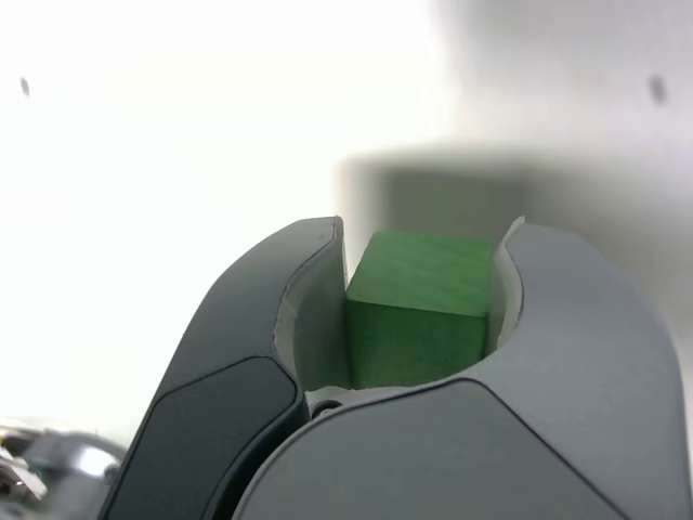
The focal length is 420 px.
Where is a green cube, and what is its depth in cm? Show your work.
Pixel: (417, 293)
Edge pixels: (345, 308), (486, 316)
Span in the image = √((486 − 345)² + (316 − 308)²) = 141 px
Actual span ≈ 3.8 cm
Depth = focal length × actual span ÷ span in the image = 420 × 3.8 ÷ 141 = 11.3 cm
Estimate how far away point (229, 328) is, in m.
0.082
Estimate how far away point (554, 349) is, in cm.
6.7
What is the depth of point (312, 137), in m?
0.179
